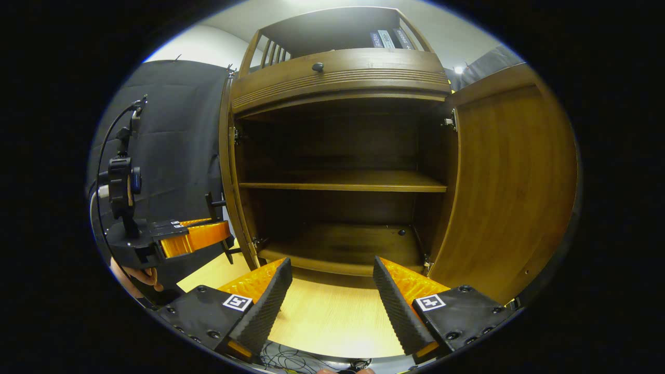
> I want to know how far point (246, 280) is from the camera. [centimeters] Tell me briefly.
The camera sees point (246, 280) at a depth of 10.2 centimeters.
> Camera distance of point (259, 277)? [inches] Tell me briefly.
Measured from the camera, point (259, 277) is 4.4 inches away.
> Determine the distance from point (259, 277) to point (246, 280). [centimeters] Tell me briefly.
Straight-line distance, point (259, 277) to point (246, 280): 1.2 centimeters.
